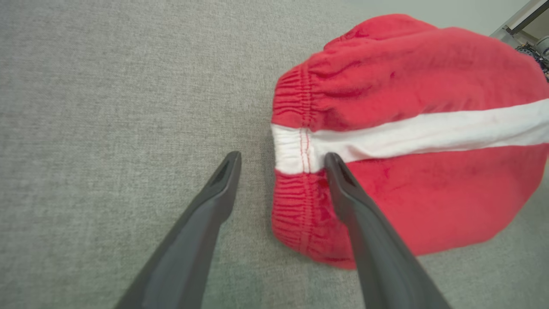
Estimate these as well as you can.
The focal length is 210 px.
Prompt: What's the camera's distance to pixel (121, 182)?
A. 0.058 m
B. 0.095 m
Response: B

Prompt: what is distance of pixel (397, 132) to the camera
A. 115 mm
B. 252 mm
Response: A

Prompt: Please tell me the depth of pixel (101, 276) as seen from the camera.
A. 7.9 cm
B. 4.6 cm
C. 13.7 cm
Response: A

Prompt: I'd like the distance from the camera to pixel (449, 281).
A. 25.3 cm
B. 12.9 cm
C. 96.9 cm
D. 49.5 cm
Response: B

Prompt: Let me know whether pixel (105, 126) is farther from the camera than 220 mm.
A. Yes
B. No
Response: B

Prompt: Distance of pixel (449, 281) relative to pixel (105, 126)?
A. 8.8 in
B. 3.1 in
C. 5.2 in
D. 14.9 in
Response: A

